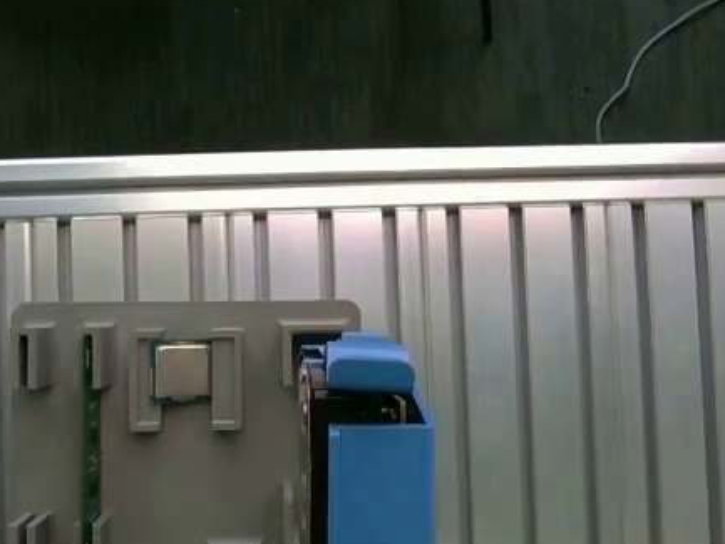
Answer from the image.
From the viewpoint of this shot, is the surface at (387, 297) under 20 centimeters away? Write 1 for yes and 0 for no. 0
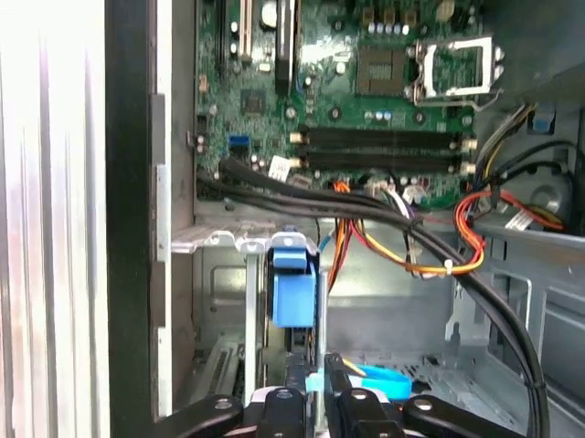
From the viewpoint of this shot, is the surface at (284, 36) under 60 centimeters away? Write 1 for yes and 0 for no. 1
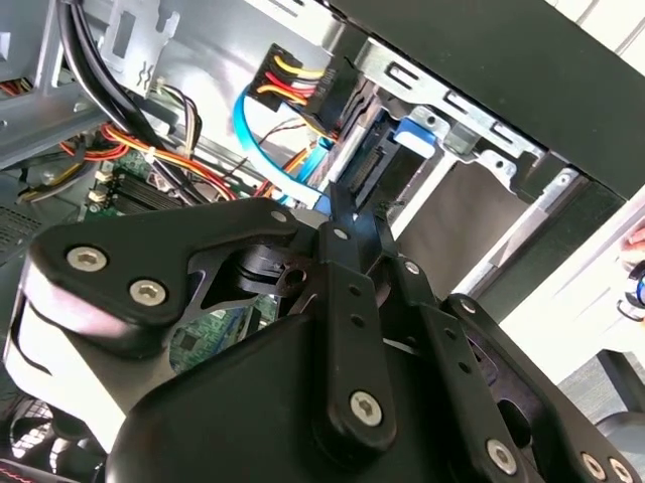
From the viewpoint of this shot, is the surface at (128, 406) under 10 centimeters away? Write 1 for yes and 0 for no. 1
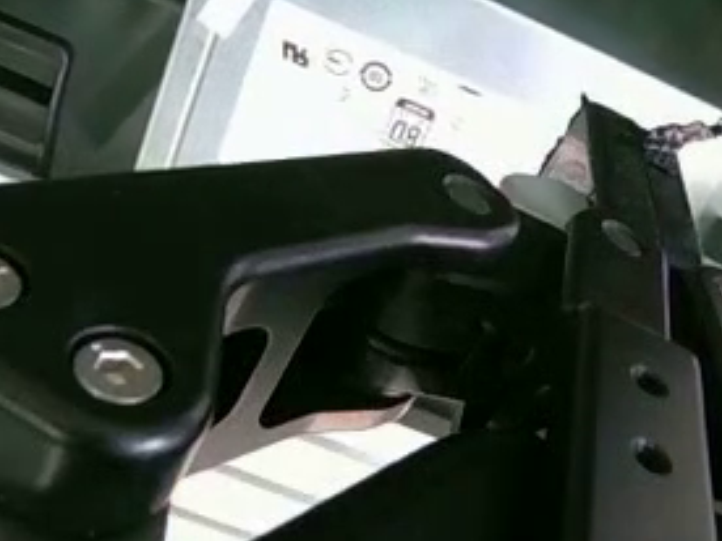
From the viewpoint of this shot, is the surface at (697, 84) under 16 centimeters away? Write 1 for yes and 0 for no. 0
